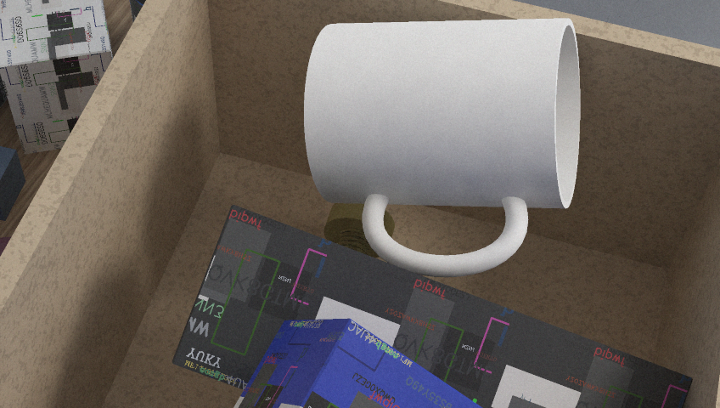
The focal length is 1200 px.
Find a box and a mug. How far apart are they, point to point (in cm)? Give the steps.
Box: at (407, 316), depth ≈ 51.0 cm
Mug: at (445, 125), depth ≈ 52.2 cm
Offset in the image plane ≈ 8.4 cm
Depth offset = 52.2 - 51.0 = 1.2 cm
Straight-line distance = √(offset in the image plane² + depth offset²) = √(8.4² + 1.2²) = 8.5 cm
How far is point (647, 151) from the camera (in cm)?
62.5
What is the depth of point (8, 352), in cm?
49.0
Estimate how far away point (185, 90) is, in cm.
63.4
